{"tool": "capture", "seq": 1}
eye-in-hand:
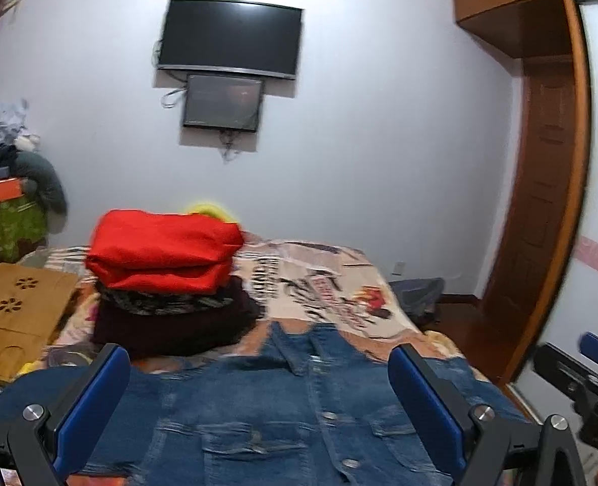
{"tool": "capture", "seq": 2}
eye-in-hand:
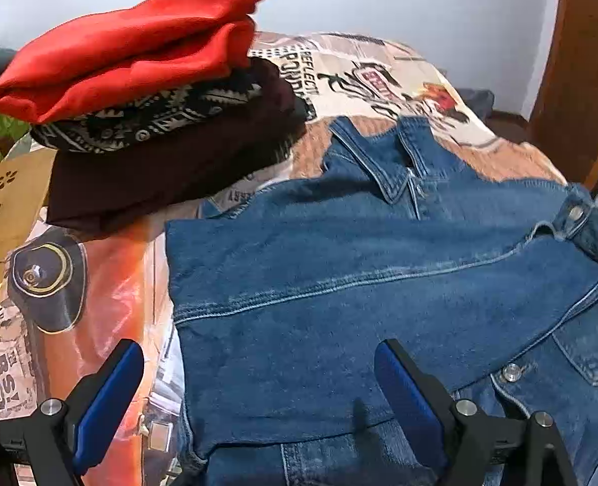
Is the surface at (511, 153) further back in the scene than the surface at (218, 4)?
yes
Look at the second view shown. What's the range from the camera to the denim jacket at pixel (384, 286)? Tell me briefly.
It's 9.0 inches away.
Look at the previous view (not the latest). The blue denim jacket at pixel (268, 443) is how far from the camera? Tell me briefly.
Its depth is about 12.6 inches.
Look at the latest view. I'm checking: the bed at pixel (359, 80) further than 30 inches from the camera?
no
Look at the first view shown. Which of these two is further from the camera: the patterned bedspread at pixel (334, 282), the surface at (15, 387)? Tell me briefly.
the patterned bedspread at pixel (334, 282)
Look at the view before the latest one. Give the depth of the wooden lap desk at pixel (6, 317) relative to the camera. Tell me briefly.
That's 19.1 inches.
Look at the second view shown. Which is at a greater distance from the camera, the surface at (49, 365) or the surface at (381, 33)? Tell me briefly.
My answer is the surface at (381, 33).
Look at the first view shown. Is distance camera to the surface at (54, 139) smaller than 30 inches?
no
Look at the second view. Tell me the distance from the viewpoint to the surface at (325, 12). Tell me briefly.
Estimated at 45.7 inches.
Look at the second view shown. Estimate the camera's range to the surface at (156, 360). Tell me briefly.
About 8.9 inches from the camera.
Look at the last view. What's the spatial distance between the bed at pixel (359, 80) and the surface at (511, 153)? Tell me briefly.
Roughly 13.5 inches in a straight line.
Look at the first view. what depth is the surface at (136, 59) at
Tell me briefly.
Maybe 50.3 inches.
